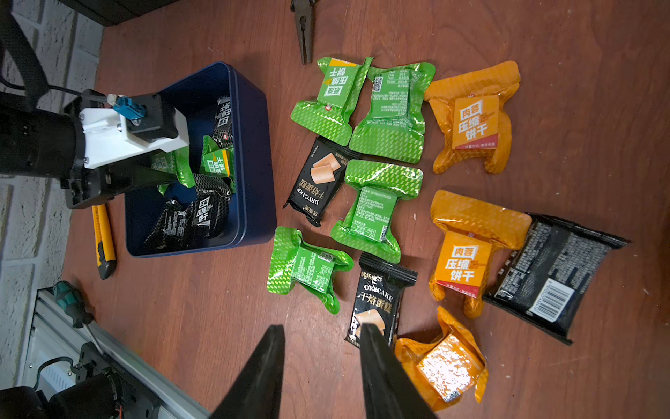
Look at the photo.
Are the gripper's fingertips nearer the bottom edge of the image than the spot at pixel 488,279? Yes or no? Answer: Yes.
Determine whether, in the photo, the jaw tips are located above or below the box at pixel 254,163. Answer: In the photo, the jaw tips are below the box at pixel 254,163.
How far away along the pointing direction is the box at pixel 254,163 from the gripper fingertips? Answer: 7.1 inches along the approach axis.
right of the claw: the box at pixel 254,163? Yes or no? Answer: No
